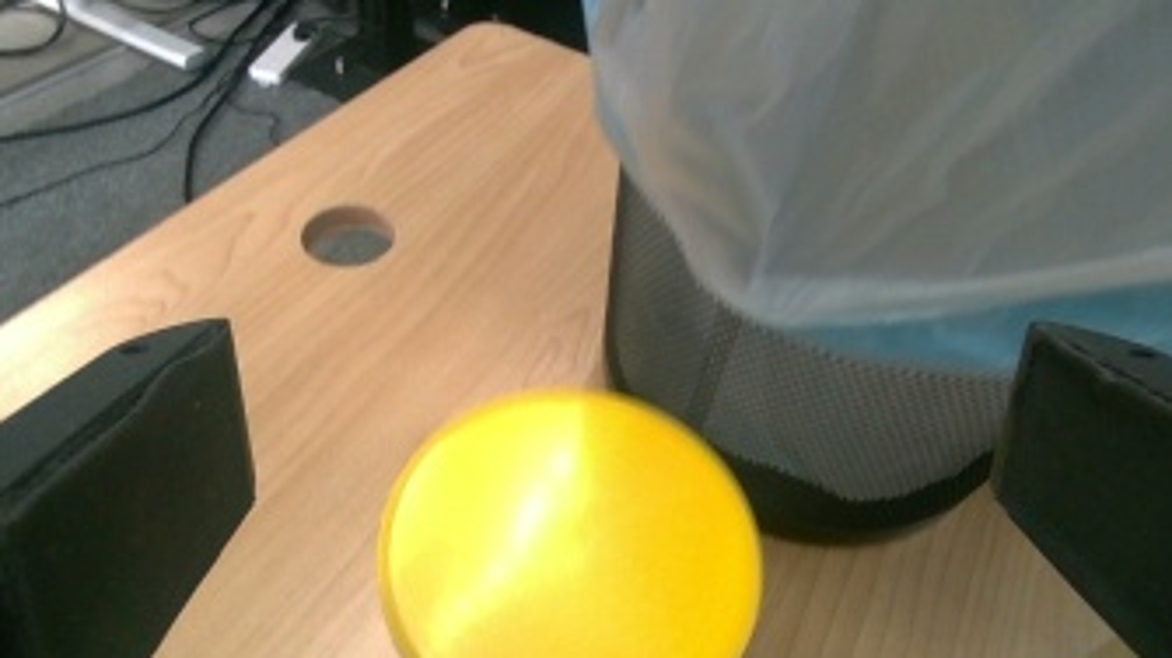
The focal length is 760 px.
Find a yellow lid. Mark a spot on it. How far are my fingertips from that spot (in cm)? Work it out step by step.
Where the fingertips would meet: at (641, 370), depth ~ 11.2 cm
Yellow lid: at (572, 568), depth ~ 13.6 cm
Forward = object depth - fingertip depth = 13.6 - 11.2 = 2.4 cm
Right of the fingertips ~ -1.0 cm
Down from the fingertips ~ 3.6 cm
Distance = sqrt(forward**2 + right**2 + down**2) = sqrt(2.4**2 + (-1.0)**2 + 3.6**2) = 4.4 cm
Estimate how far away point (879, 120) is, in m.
0.15
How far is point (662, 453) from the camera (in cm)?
15.3
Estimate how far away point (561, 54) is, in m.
0.56
